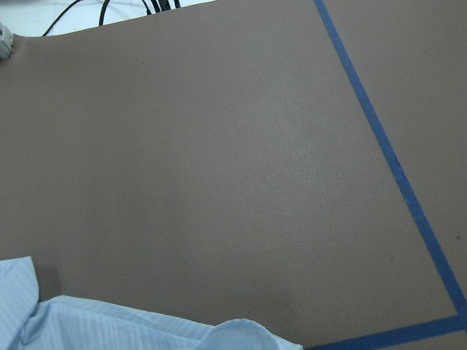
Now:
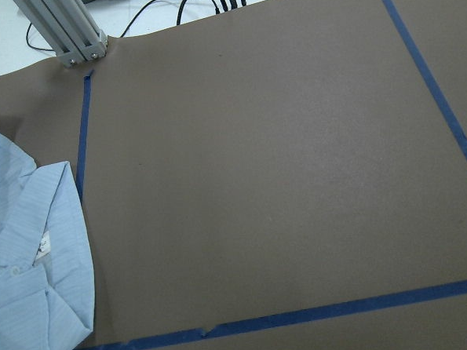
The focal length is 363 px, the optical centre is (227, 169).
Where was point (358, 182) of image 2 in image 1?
[285, 212]
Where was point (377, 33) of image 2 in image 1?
[312, 46]
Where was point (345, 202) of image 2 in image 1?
[270, 236]
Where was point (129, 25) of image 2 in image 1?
[53, 23]
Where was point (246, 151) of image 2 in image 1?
[163, 173]
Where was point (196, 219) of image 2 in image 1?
[100, 255]
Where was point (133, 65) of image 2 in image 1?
[42, 69]
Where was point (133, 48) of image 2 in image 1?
[44, 49]
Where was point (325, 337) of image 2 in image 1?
out of view
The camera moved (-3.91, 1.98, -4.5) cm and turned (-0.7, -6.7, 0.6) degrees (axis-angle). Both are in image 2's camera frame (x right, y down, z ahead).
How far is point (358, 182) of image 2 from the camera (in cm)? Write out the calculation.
Match in image 1: (285, 212)
Lens distortion: small
Corrected for the turn = (285, 212) rotated by (0.7, 6.7, -0.6) degrees = (330, 208)
Parallax in x = 330 − 358 = -28 px
Pixels from centre = 330 − 227 = 103 px
Depth = (focal length × move right − pixels from centre × move ahead) / parallax = (363 × (-3.91) − 103 × (-4.5)) / (-28) = (-1419.33 − (-463.5)) / (-28) = -955.83 / (-28) = 34.1 cm
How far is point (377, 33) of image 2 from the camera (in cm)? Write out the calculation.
Match in image 1: (312, 46)
Lens distortion: small
Corrected for the turn = (312, 46) rotated by (0.7, 6.7, -0.6) degrees = (357, 35)
Parallax in x = 357 − 377 = -20 px
Pixels from centre = 357 − 227 = 130 px
Depth = (focal length × move right − pixels from centre × move ahead) / parallax = (363 × (-3.91) − 130 × (-4.5)) / (-20) = (-1419.33 − (-585)) / (-20) = -834.33 / (-20) = 41.7 cm
